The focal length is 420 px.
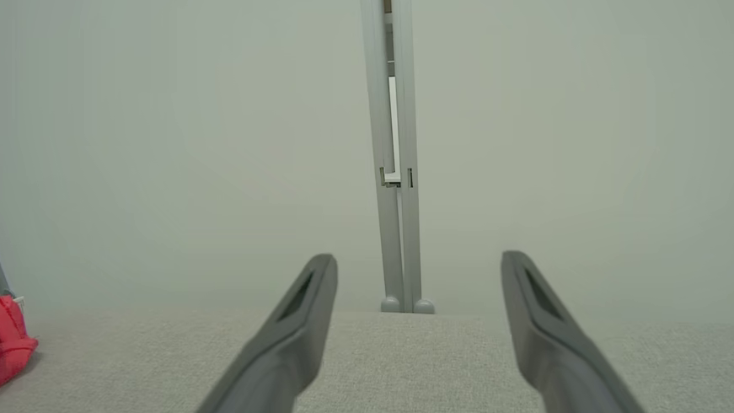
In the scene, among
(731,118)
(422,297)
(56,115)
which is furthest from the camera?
(56,115)

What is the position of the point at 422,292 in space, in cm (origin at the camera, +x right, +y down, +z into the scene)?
(11.1, 16.9, 80.6)

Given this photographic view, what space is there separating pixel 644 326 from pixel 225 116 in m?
0.766

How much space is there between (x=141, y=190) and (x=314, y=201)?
0.389 metres

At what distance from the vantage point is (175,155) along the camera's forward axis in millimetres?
879

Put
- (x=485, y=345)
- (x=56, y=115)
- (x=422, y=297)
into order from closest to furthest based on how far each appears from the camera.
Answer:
(x=485, y=345) < (x=422, y=297) < (x=56, y=115)

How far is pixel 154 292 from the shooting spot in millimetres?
988

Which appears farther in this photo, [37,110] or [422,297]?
[37,110]

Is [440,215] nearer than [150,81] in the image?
Yes

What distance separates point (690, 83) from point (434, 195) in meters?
0.437

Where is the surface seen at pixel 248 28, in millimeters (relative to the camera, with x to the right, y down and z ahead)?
(-209, -316, 775)

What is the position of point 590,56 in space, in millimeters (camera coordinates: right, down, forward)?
(348, -235, 630)

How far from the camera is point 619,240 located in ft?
2.226

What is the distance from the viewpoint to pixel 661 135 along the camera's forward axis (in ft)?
2.052

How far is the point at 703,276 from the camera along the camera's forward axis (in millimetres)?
653

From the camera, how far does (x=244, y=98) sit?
0.809 metres

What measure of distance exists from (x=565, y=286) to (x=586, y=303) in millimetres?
50

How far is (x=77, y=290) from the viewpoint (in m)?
1.050

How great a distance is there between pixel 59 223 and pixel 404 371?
0.979 m

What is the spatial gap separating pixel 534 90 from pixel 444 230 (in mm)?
283

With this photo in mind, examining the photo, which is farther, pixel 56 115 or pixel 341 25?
pixel 56 115

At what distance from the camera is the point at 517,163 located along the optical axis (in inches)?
27.48

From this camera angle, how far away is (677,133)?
0.618 metres
